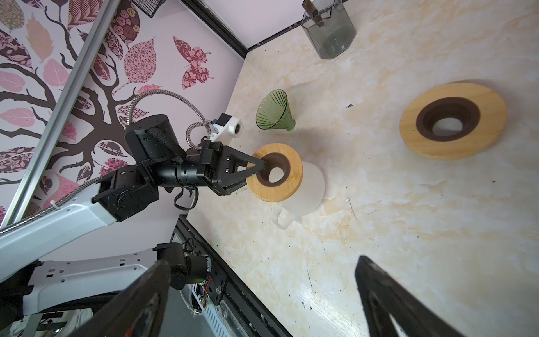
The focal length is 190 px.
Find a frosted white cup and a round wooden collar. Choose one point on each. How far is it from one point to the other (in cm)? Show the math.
Frosted white cup: pixel (302, 202), depth ≈ 34.7 cm
Round wooden collar: pixel (279, 156), depth ≈ 33.0 cm
Offset across the image ≈ 9.1 cm
Depth offset = 34.7 − 33.0 = 1.7 cm
Straight-line distance = √(offset across the image² + depth offset²) = √(9.1² + 1.7²) = 9.3 cm
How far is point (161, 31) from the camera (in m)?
0.674
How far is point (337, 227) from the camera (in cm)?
32.7
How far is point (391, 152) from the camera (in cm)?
30.6
